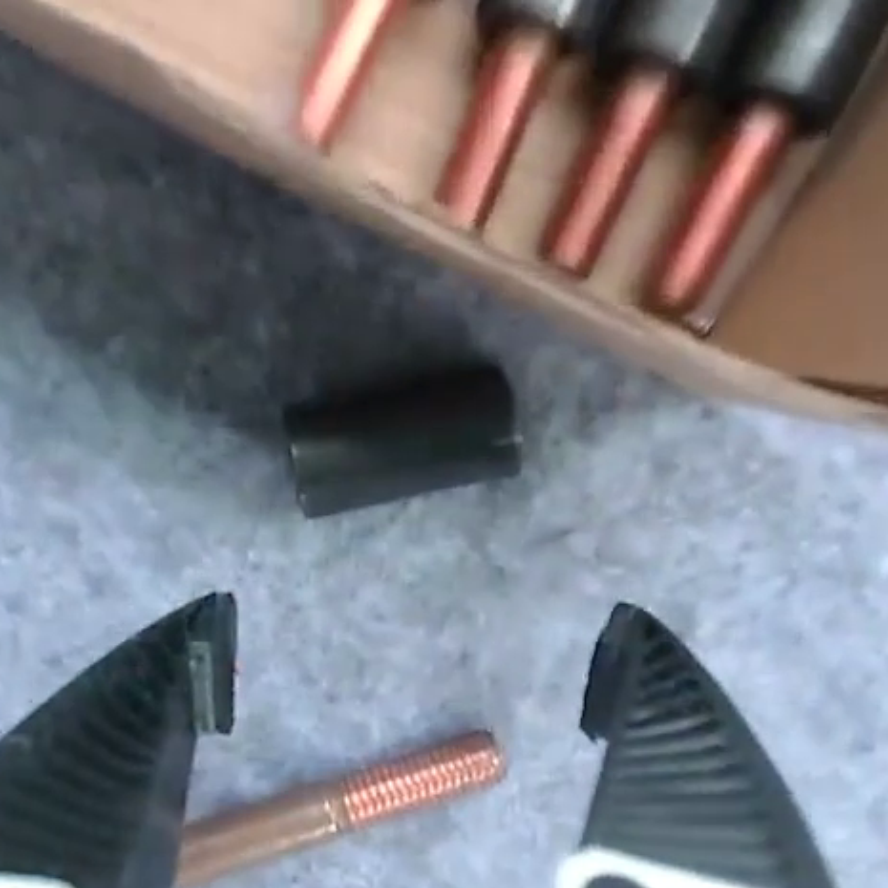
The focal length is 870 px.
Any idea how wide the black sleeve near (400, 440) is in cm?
roughly 1.9 cm

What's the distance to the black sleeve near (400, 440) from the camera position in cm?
roughly 13.1 cm

